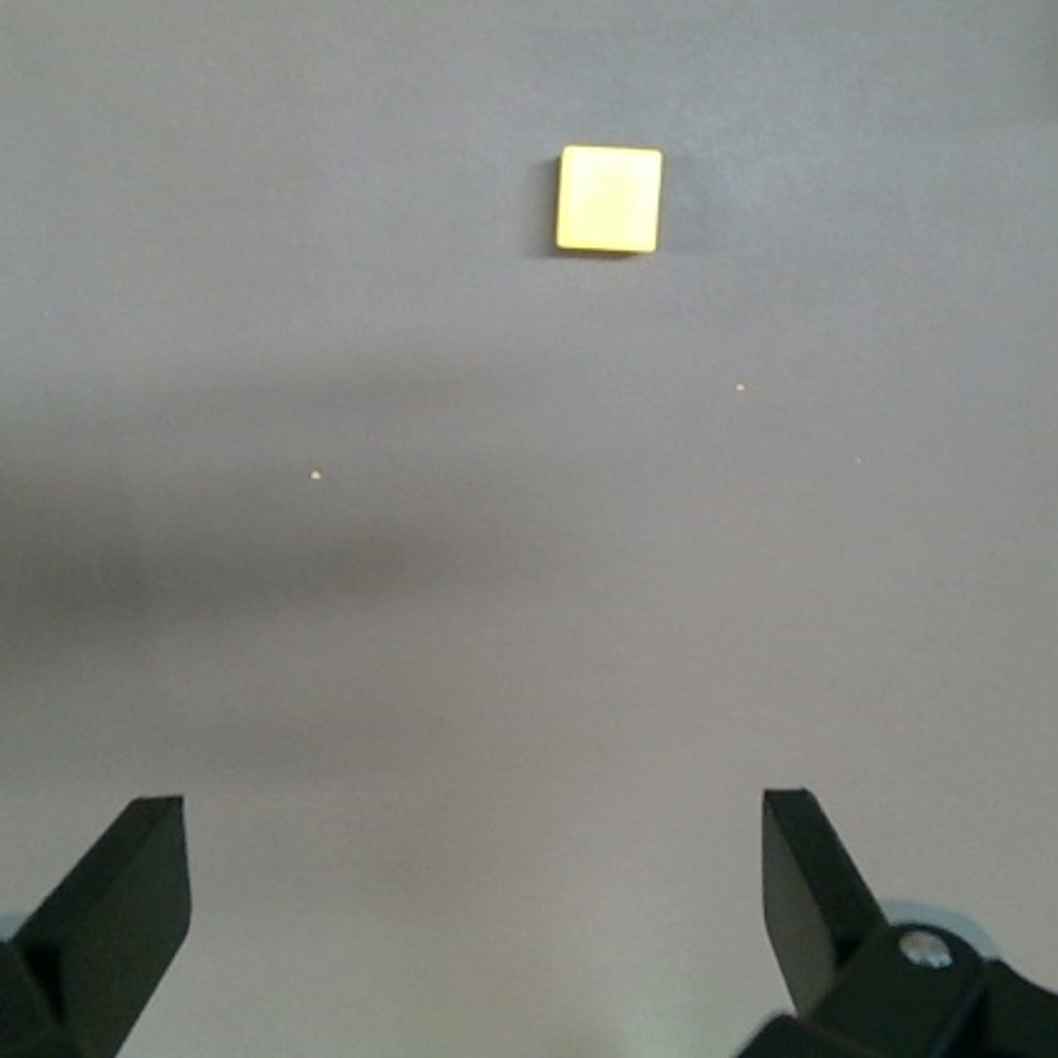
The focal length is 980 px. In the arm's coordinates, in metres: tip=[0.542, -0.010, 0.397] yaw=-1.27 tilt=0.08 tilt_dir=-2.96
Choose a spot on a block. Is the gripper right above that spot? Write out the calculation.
Block: at (613, 201)
Spot straight below the gripper: (520, 426)
Offset right in the picture ~ 0.048 m
Offset up in the picture ~ 0.120 m
Picture right, in the arm's axes = (cos(yaw), sin(yaw)) = (cos(-1.27), sin(-1.27)) = (0.296, -0.955)
Picture up, in the arm's axes = (-sin(yaw), cos(yaw)) = (0.955, 0.296)
Move = offset right * picture right + offset up * picture up = 0.048 * (0.296, -0.955) + 0.120 * (0.955, 0.296) = (0.129, -0.010) m
New position = tip + move = (0.542, -0.010) + (0.129, -0.010) = (0.671, -0.020) m
Length of the move = sqrt(0.129**2 + (-0.010)**2) = 0.129 m
Lined up (within 0.02 m)? 0.129 >= 0.02, so no
